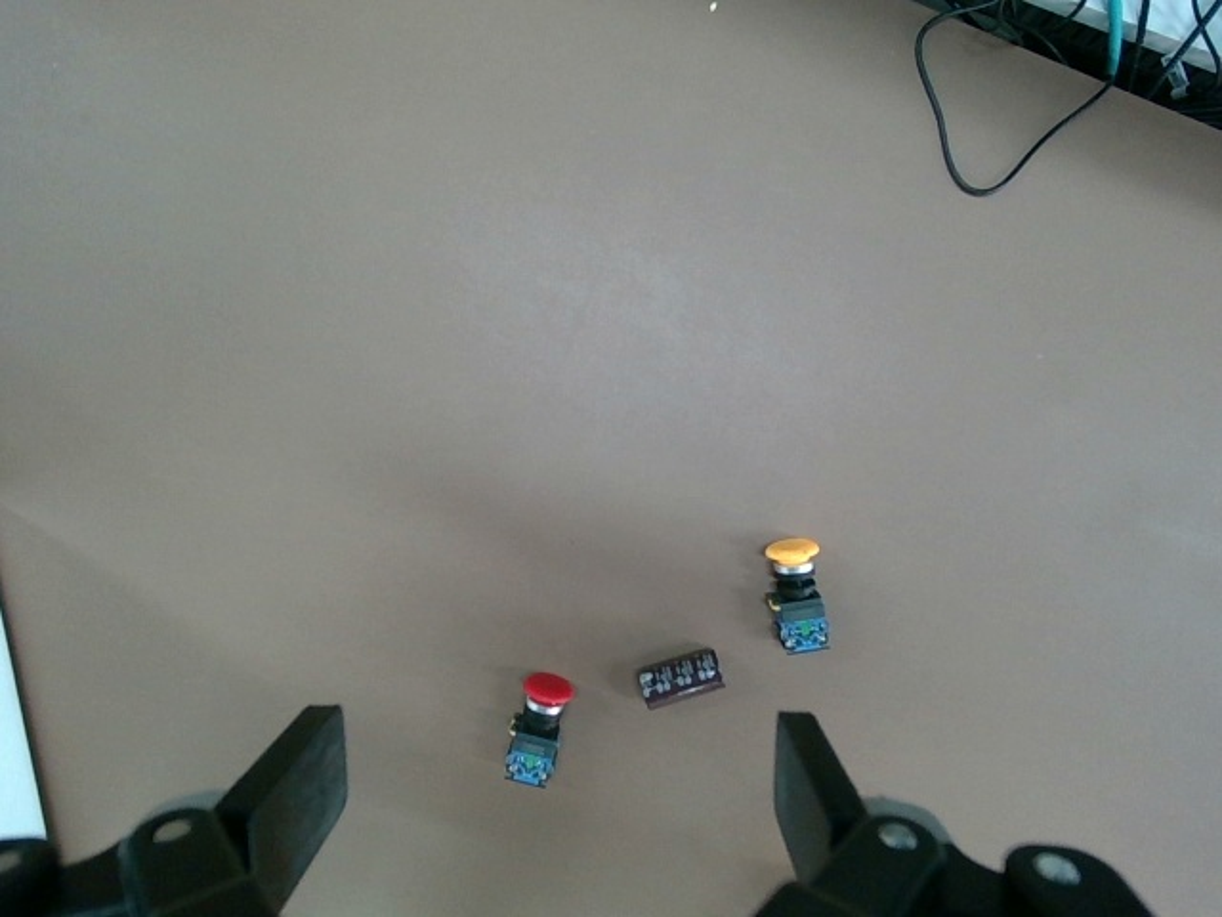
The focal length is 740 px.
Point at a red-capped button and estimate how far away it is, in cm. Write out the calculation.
Location: (545, 688)
Edges: (524, 689), (573, 689)
Size in the image = 573 - 524 = 49 px
True size ~ 3.8 cm
Distance = focal length * true size / size in the image = 740 * 3.8 / 49 = 57.4 cm
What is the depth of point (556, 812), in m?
0.59
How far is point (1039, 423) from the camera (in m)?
0.55
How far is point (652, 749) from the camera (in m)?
0.58
